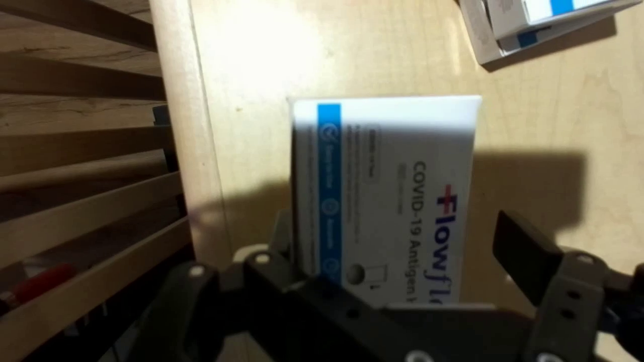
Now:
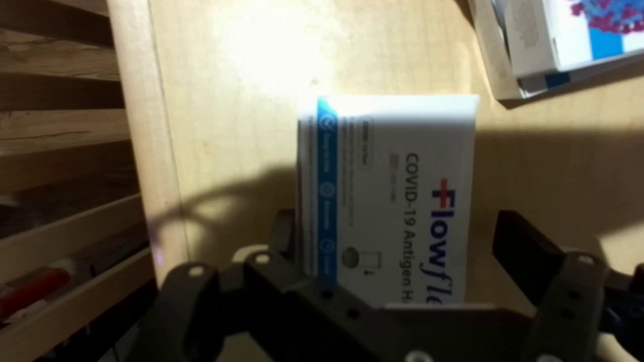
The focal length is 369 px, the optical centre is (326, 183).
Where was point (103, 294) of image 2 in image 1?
[129, 267]
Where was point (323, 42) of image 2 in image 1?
[336, 20]
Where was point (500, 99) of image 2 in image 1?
[483, 64]
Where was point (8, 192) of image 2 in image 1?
[49, 166]
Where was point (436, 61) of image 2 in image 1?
[430, 34]
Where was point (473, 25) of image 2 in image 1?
[458, 3]
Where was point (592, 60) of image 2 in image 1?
[553, 16]
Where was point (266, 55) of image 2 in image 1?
[289, 32]
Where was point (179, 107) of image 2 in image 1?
[214, 79]
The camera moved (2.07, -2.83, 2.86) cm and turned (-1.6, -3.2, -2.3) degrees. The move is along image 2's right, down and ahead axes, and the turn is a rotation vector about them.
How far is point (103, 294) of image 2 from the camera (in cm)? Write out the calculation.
Match in image 1: (129, 267)
Lens distortion: small
Without the rotation = (129, 267) rotated by (1.6, 3.2, 2.3) degrees = (153, 247)
Disparity in x = 153 - 103 = 50 px
Pixels from centre = 153 - 326 = -173 px
Depth = (focal length · move right - pixels from centre · move ahead) / disparity = (369 · 2.07 - (-173) · 2.86) / 50 = (763.83 - (-494.78)) / 50 = 1258.61 / 50 = 25.2 cm
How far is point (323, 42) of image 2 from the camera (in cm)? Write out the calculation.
Match in image 1: (336, 20)
Lens distortion: small
Without the rotation = (336, 20) rotated by (1.6, 3.2, 2.3) degrees = (364, 8)
Disparity in x = 364 - 323 = 41 px
Pixels from centre = 364 - 326 = 38 px
Depth = (focal length · move right - pixels from centre · move ahead) / disparity = (369 · 2.07 - 38 · 2.86) / 41 = (763.83 - 108.68) / 41 = 655.15 / 41 = 16.0 cm
